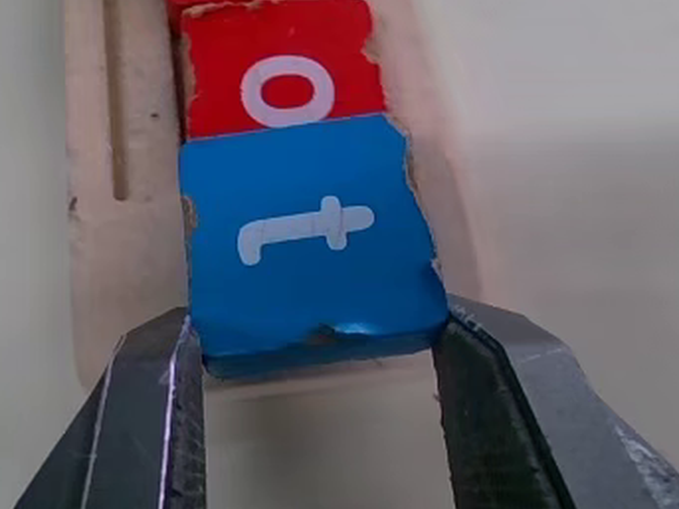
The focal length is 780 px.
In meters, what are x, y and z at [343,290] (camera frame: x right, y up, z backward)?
(0.000, -0.004, -0.095)

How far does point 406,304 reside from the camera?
94 millimetres

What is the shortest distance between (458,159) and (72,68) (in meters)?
0.069

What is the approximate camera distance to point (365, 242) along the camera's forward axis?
99 mm

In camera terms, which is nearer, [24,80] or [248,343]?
[248,343]

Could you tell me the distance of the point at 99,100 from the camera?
0.128 metres

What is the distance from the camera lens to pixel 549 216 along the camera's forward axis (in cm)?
13.5

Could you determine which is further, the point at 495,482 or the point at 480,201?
the point at 480,201

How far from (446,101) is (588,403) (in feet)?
0.272

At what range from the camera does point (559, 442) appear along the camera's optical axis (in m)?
0.068

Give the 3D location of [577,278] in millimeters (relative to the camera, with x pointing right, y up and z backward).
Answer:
(38, -4, -131)

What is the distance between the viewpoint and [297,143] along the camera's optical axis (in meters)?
0.109

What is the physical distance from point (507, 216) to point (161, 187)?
0.058 m

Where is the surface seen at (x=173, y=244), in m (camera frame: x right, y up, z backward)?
(-0.026, 0.002, -0.120)

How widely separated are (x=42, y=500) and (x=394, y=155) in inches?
2.67

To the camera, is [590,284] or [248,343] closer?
[248,343]

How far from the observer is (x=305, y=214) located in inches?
4.01

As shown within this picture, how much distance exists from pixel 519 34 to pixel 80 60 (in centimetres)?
8.1

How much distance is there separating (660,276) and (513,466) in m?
0.073

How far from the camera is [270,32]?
12.6cm

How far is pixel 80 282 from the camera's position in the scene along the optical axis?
0.116 metres
